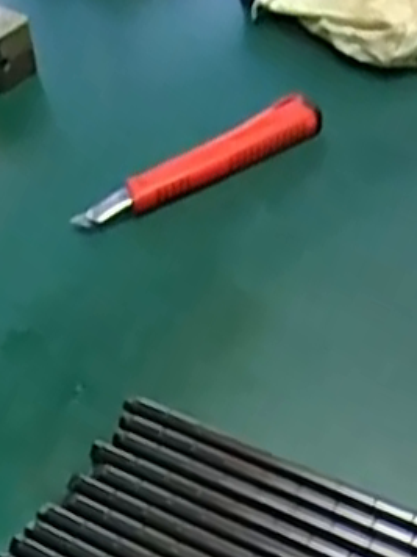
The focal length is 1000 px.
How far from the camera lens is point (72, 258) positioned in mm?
449

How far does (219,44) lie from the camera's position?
629mm

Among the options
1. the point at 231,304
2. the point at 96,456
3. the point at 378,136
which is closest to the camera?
the point at 96,456

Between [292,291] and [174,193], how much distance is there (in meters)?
0.08

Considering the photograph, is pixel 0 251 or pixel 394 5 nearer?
pixel 0 251

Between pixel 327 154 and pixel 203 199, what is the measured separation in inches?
2.85

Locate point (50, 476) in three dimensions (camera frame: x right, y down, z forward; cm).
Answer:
(-5.7, 7.2, 35.7)

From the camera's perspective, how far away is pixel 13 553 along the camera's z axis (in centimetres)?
32.7

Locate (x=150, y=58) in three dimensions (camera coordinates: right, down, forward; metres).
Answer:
(-0.037, -0.138, 0.665)

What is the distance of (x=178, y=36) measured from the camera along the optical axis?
0.65 metres

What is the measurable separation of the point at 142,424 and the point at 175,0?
14.18 inches

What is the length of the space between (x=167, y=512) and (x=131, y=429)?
0.04 meters

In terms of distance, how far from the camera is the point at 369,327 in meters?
0.42

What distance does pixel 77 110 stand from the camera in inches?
27.48

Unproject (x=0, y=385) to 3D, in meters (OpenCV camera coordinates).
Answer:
(-0.083, 0.042, 0.394)

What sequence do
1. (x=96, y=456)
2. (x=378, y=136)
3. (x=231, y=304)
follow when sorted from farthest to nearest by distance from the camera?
1. (x=378, y=136)
2. (x=231, y=304)
3. (x=96, y=456)

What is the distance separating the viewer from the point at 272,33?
1.963 feet

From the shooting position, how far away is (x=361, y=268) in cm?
44.5

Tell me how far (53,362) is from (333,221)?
0.15m

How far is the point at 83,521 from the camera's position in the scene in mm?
334

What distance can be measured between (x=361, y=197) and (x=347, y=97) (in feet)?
0.26

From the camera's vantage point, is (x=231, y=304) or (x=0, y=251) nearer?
(x=231, y=304)

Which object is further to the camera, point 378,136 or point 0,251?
point 378,136
